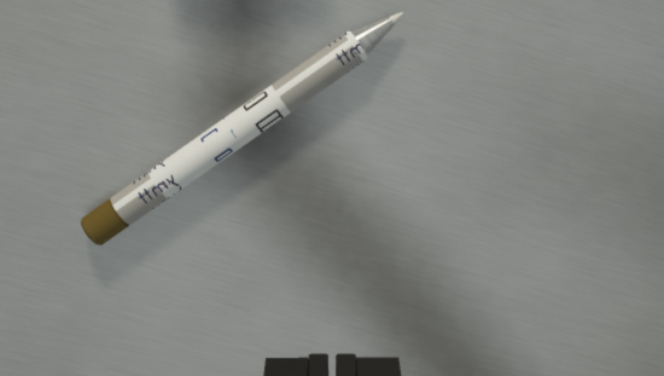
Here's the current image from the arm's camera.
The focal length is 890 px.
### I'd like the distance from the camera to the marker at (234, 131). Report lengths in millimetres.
334 millimetres

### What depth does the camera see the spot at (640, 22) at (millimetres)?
354 millimetres

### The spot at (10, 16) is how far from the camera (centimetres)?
33.0 centimetres

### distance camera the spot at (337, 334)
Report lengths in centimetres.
36.7 centimetres

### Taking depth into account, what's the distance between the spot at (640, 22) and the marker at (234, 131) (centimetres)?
16.6 centimetres

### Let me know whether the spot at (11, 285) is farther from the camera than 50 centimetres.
No

